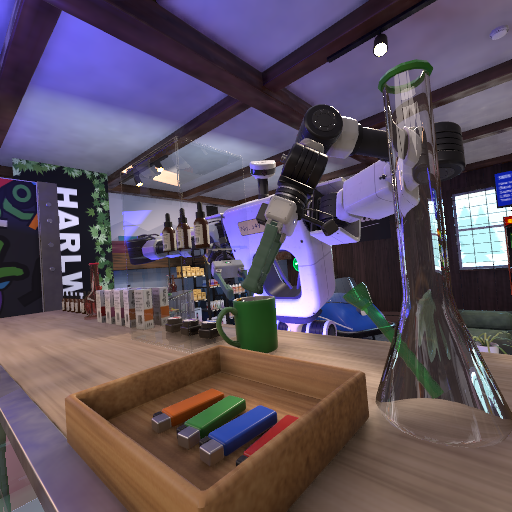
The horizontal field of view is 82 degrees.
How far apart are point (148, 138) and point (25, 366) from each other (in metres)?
2.626

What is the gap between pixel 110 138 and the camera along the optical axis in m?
2.697

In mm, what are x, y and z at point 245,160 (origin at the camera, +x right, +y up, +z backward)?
(-127, 1154, -3535)

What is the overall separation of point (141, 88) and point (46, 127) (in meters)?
1.029

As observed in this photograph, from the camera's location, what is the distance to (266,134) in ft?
9.449

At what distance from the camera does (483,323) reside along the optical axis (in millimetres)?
2819

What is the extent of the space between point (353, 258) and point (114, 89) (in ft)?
16.132

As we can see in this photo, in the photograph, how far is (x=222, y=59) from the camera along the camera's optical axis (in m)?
1.676

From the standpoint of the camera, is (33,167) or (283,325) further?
(33,167)

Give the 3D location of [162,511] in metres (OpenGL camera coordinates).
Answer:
(-0.052, -0.142, -0.162)

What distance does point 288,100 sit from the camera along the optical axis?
2.151 m

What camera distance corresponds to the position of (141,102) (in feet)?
7.142

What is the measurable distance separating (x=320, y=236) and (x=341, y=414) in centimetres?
78.4

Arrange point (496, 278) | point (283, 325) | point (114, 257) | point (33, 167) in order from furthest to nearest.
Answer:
point (496, 278) → point (114, 257) → point (33, 167) → point (283, 325)

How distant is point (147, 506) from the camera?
174mm

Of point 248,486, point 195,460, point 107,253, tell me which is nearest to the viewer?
point 248,486

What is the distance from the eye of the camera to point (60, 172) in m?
3.204

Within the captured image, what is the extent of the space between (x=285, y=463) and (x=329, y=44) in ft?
6.482

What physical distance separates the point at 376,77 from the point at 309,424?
2506 millimetres

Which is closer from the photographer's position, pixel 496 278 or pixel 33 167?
pixel 33 167

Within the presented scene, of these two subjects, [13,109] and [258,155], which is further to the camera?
[258,155]

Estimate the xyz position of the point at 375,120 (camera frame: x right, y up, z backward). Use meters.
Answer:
(1.080, 1.225, -2.644)

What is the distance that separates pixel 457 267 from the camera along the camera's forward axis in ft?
15.167
